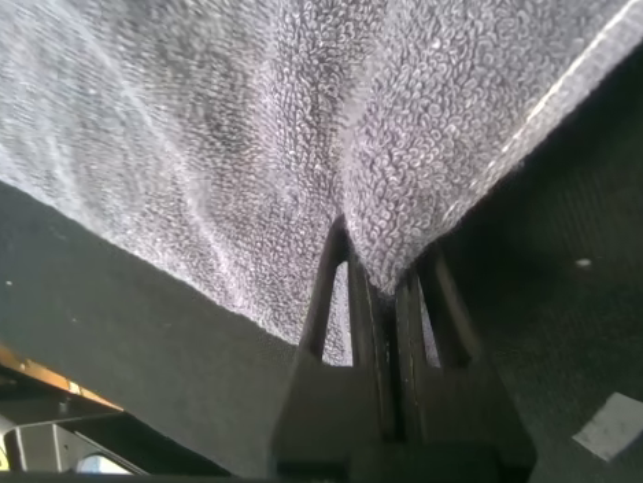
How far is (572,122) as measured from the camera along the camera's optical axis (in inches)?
4.15

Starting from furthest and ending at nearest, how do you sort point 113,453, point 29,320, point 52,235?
point 113,453
point 29,320
point 52,235

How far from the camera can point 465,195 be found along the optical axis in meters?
0.116

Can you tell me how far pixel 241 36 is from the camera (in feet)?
0.414

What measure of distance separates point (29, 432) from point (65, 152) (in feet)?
1.129

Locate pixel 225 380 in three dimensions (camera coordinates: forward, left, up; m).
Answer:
(0.230, 0.049, -0.072)

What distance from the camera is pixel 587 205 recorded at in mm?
113

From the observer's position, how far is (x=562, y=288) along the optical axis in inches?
4.99

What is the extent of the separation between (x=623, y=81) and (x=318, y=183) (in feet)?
0.270

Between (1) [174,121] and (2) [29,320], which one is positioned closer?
(1) [174,121]

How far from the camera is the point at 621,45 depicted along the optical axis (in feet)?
0.292

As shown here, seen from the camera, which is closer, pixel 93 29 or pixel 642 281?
pixel 642 281

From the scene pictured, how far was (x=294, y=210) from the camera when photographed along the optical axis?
0.486 feet

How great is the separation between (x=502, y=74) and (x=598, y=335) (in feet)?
0.274

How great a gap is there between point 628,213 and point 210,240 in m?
0.137

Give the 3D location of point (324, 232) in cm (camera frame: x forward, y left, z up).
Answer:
(14.7, -0.1, 0.3)

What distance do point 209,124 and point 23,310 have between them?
0.234 meters

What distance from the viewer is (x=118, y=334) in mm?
256

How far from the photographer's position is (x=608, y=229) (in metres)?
0.114

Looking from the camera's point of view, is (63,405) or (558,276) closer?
(558,276)

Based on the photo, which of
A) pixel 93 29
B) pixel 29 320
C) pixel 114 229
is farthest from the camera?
pixel 29 320

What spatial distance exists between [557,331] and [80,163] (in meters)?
0.188

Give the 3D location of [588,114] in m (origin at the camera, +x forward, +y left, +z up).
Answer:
(0.103, -0.064, 0.030)
